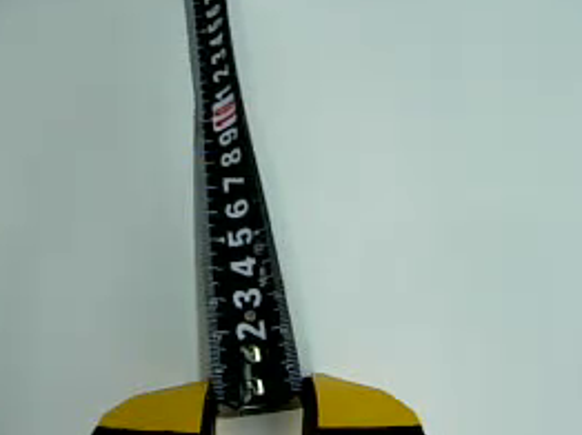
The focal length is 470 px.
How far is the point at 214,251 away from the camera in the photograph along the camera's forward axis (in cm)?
14.6

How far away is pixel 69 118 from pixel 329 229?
0.111m

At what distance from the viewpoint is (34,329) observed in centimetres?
13.6

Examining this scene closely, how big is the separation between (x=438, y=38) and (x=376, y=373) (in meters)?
0.152

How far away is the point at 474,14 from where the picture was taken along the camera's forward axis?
21.3 cm

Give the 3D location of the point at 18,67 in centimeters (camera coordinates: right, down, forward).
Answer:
(-12.4, -6.5, 18.1)

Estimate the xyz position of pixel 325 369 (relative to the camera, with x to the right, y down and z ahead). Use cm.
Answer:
(1.1, 4.7, 13.9)

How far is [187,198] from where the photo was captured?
0.525 ft

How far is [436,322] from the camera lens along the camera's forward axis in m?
0.147

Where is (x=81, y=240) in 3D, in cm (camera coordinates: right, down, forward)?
(-7.1, 1.0, 15.0)

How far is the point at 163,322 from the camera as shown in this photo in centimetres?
14.1

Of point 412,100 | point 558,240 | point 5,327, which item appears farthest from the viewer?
point 412,100

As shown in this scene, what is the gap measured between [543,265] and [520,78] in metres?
0.092

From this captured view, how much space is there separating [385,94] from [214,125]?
71 mm

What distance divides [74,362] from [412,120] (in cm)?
15.1

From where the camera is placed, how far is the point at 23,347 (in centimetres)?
13.3

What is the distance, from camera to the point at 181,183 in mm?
162

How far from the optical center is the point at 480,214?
165mm

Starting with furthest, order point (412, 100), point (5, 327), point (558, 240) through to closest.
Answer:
point (412, 100) → point (558, 240) → point (5, 327)

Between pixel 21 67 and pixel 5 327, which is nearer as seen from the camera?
pixel 5 327

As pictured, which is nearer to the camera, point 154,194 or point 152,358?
point 152,358

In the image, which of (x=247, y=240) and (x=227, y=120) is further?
(x=227, y=120)

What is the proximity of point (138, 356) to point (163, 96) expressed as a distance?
10.1 centimetres
